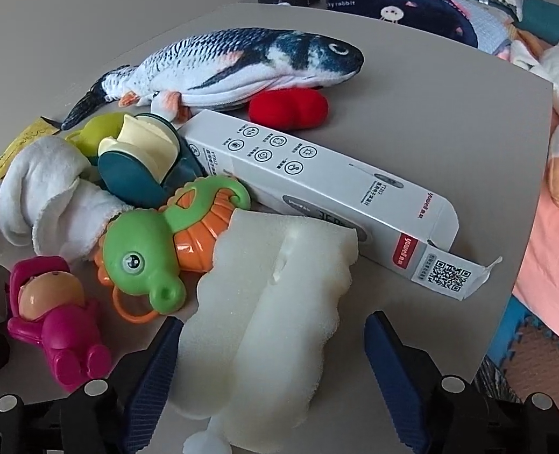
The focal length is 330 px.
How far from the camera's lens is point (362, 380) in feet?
0.36

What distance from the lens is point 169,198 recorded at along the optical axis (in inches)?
5.82

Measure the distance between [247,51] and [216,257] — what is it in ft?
0.43

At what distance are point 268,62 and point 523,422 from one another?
0.20 m

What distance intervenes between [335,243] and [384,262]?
3.4 cm

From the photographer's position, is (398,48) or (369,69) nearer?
(369,69)

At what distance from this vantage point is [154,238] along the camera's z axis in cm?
12.7

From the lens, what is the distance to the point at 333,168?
0.459 feet

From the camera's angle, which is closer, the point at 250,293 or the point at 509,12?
the point at 250,293

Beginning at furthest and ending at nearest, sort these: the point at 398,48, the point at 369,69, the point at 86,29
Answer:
the point at 86,29
the point at 398,48
the point at 369,69

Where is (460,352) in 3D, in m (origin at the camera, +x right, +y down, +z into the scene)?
(0.073, 0.049, 0.111)

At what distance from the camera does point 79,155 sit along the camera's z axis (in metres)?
0.16

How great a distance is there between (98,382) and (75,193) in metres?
0.12

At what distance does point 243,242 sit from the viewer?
4.75 inches

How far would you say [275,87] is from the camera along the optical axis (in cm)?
18.4

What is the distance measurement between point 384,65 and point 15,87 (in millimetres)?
424

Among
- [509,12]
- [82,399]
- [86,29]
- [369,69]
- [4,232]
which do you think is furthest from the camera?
[509,12]

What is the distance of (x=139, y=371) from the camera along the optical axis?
0.259ft

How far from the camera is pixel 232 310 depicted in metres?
0.11

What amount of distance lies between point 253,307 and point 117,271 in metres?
0.06

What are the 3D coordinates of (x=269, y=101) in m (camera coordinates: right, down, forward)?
(-0.005, -0.071, 0.179)

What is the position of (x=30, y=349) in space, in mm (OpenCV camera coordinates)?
(-129, 63, 126)
